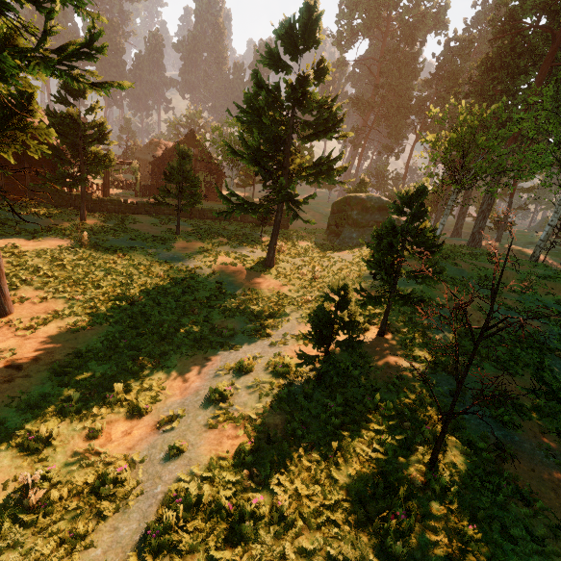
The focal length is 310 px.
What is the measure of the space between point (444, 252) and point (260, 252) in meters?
14.2

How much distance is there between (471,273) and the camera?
20.2 m

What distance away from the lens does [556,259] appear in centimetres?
3453

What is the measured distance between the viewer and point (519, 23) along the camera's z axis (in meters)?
30.3

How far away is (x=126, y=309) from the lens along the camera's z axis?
46.1 feet

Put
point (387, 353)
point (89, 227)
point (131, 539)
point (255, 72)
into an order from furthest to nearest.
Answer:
point (89, 227) > point (255, 72) > point (387, 353) > point (131, 539)

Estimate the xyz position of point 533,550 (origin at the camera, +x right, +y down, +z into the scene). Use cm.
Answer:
(469, 499, 570)

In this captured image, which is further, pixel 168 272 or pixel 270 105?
pixel 168 272

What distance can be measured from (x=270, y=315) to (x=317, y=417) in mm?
7044

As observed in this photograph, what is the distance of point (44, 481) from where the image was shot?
6772 mm

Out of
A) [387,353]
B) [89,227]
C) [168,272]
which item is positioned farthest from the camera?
[89,227]

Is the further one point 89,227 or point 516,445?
point 89,227

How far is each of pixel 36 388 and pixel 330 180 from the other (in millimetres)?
15080

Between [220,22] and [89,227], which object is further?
[220,22]

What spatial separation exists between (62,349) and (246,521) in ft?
29.7

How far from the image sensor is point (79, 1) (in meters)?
8.98

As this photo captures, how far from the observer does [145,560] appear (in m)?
5.30

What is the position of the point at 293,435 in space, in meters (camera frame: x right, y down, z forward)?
(0.33, 3.90, 7.87)

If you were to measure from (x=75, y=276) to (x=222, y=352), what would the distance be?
8.81m

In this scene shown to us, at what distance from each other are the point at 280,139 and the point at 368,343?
40.9 ft

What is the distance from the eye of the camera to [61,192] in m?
23.3

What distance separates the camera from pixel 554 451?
8169mm

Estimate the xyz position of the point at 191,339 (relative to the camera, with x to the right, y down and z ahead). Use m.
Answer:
(-3.64, 2.41, 12.91)
